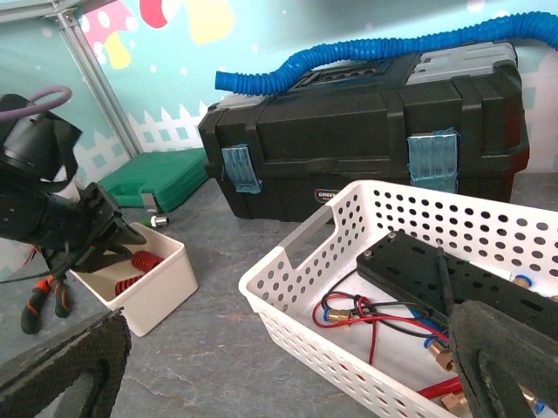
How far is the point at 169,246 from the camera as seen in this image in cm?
45.2

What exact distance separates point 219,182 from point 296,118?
17.7cm

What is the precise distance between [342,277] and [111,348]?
1.099 ft

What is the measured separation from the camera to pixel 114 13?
0.686 meters

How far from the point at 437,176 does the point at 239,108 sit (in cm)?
26.6

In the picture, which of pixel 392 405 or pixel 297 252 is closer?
pixel 392 405

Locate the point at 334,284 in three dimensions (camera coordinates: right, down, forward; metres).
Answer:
(0.067, 0.089, 0.392)

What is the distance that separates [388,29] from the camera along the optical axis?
49.4cm

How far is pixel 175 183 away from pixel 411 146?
46.2 centimetres

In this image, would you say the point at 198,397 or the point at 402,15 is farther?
the point at 402,15

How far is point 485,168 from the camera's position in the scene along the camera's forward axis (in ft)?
1.089

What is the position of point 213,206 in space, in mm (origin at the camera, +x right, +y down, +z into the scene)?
(-119, -1, 634)

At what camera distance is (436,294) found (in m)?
0.308

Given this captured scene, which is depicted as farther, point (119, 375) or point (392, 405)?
point (392, 405)

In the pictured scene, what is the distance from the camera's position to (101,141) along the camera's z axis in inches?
32.52

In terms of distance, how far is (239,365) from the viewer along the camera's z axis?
33.8cm

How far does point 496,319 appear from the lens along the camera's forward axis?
0.246 feet

